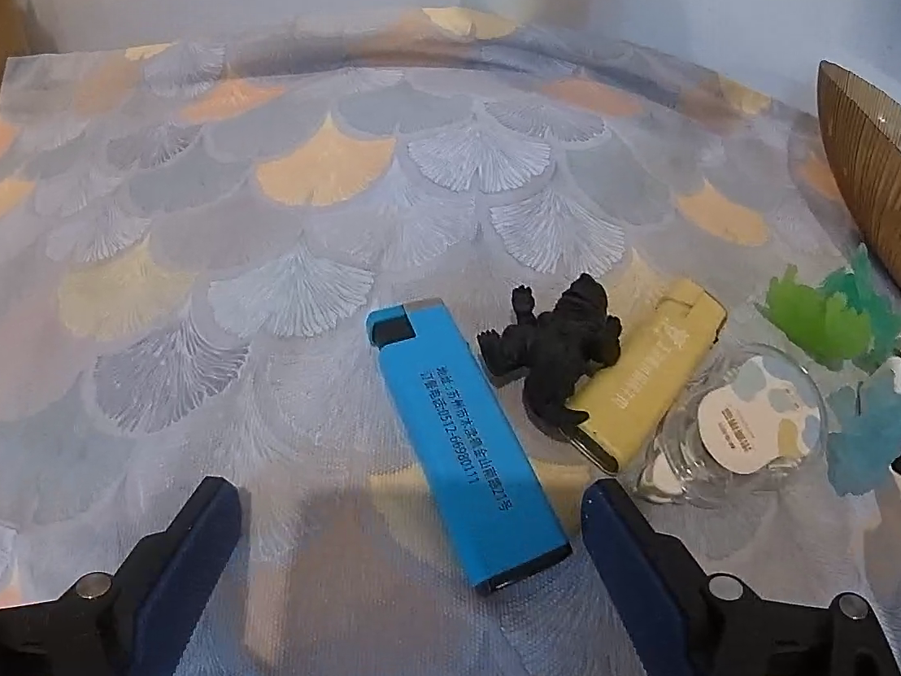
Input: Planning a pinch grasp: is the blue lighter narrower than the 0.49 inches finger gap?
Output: No.
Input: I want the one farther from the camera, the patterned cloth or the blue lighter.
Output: patterned cloth
